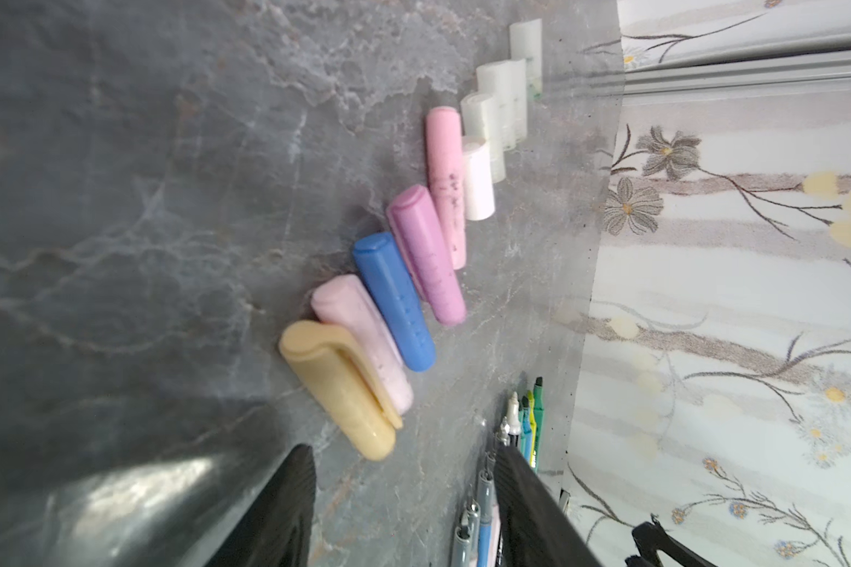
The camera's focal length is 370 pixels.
> If we only count the gripper's forward direction, how far is the blue cap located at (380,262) from the fingertips?
3.4 cm
> Find the gripper displacement, left-right and up-down in the camera view, that aligns it with the blue cap.
left by 0.6 cm / up by 3.6 cm
> How far must the jaws travel forward to reach the level of the pink pen located at (412,214)?
4.5 cm
> Which horizontal and vertical shift centers the end effector on the pink pen located at (412,214)?
right by 0.4 cm / up by 4.6 cm
